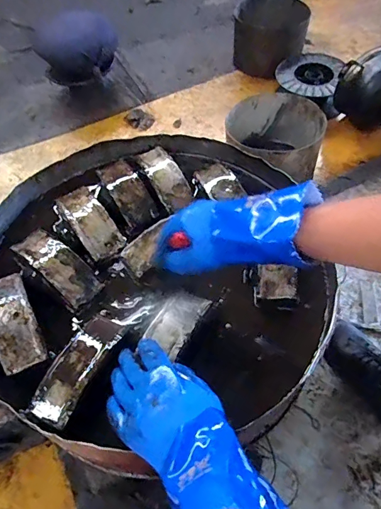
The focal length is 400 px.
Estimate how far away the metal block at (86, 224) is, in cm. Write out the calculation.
Edge pixels: (68, 193), (115, 255)
Real size ≈ 13.5 cm
Size in pixels = sqrt((115 - 68)^2 + (255 - 193)^2) = 78 px
Depth = focal length * real size / size in pixels = 400 * 13.5 / 78 = 69.2 cm
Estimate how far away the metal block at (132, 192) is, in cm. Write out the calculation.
Edge pixels: (111, 163), (148, 226)
Real size ≈ 13.3 cm
Size in pixels = sqrt((148 - 111)^2 + (226 - 163)^2) = 73 px
Depth = focal length * real size / size in pixels = 400 * 13.3 / 73 = 72.9 cm
